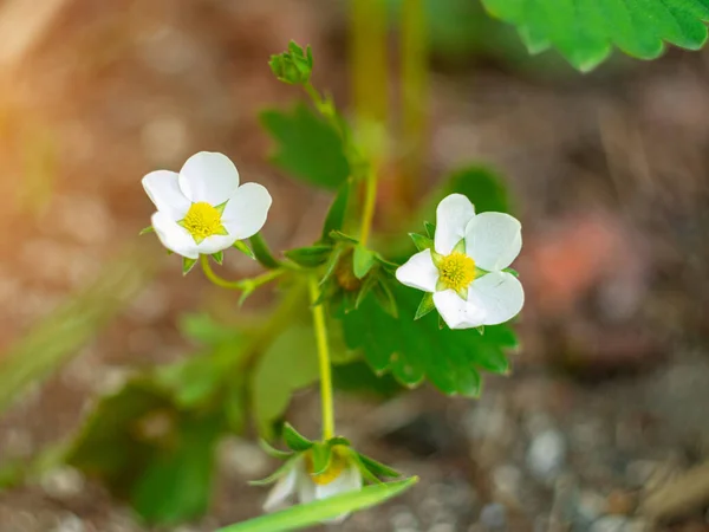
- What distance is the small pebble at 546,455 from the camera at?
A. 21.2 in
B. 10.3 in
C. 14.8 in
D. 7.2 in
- B
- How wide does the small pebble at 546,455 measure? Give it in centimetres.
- 0.7 cm
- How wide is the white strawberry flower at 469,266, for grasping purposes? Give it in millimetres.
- 19 mm
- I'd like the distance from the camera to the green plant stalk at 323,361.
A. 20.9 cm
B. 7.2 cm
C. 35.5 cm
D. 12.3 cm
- A
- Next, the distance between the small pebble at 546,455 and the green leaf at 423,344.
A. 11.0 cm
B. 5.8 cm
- B
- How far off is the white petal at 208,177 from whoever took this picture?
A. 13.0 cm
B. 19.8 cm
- B
